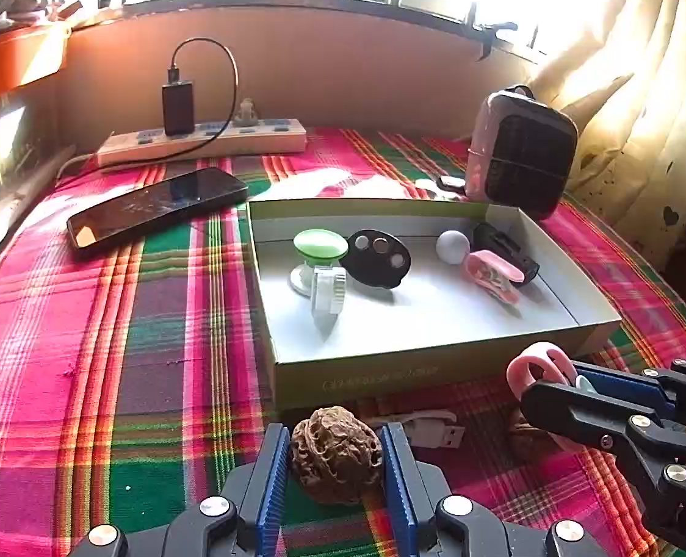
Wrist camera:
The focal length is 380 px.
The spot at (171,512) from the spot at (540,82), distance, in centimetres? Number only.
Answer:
72.0
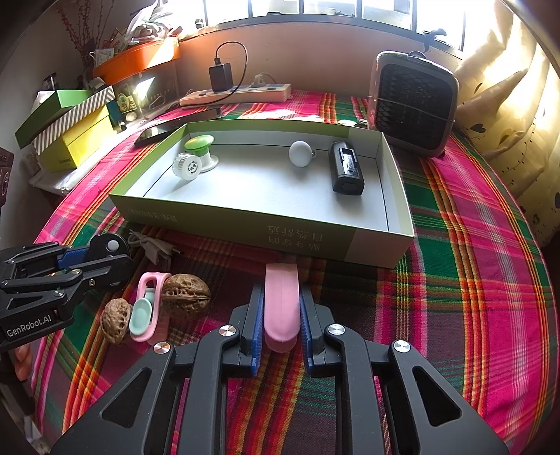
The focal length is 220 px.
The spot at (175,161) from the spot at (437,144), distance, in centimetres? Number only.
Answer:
30.6
